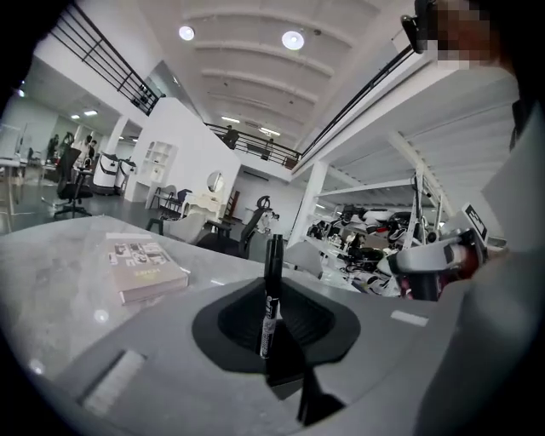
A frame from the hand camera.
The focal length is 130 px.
Does the gap between the lens and the spot at pixel column 383, row 255 exceed 0.77 meters? -> yes
Between the spot at pixel column 375, row 276 and the spot at pixel column 283, row 134, how far is it in m? Tell me briefly. -> Best guess: 9.02 meters.
I need the depth offset of the spot at pixel column 283, row 134 relative to the spot at pixel column 389, row 207, please. Measure in m. Tell me briefly. -> Close to 6.24 meters.
